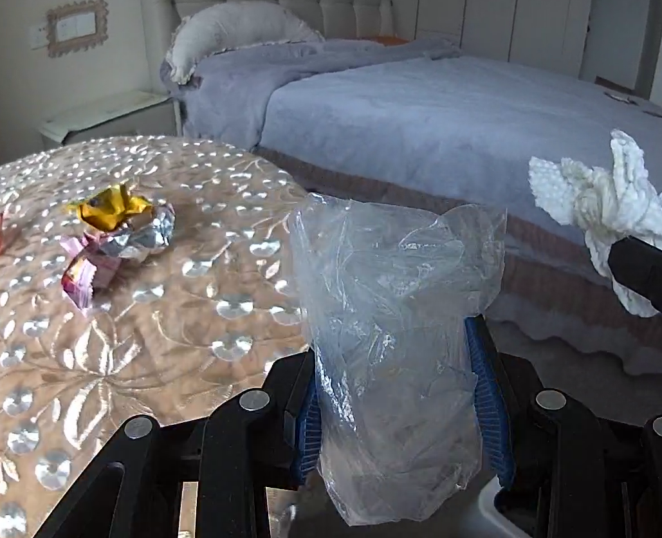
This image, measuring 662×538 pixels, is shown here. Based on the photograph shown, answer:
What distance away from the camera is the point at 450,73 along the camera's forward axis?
1377 millimetres

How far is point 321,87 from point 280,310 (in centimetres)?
94.4

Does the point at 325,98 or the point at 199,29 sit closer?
the point at 325,98

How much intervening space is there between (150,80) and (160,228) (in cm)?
147.8

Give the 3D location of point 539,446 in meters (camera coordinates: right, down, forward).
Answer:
(0.039, 0.037, 0.065)

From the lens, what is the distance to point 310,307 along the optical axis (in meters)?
0.100

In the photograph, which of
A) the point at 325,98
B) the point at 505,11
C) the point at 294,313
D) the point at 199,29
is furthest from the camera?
the point at 505,11

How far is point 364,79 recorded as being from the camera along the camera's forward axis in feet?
3.733

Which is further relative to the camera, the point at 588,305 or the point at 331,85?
the point at 331,85

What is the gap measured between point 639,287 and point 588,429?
0.240 ft

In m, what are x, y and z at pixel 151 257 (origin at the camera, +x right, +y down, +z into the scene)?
(-0.147, -0.007, 0.299)

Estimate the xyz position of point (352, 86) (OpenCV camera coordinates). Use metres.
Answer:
(0.048, -0.514, 1.040)

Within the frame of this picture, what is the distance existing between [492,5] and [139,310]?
3384 millimetres

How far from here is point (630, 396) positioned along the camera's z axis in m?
0.712

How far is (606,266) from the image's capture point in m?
0.132

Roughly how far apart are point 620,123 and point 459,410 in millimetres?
1325

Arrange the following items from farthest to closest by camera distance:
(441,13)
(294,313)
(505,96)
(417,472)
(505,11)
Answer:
(441,13)
(505,11)
(505,96)
(294,313)
(417,472)

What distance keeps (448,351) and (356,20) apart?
8.505 ft

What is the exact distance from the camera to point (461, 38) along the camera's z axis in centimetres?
278.9

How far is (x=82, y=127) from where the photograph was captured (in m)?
1.014

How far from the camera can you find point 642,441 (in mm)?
57

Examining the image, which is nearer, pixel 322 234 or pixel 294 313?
pixel 322 234

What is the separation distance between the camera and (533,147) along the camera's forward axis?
0.704 meters
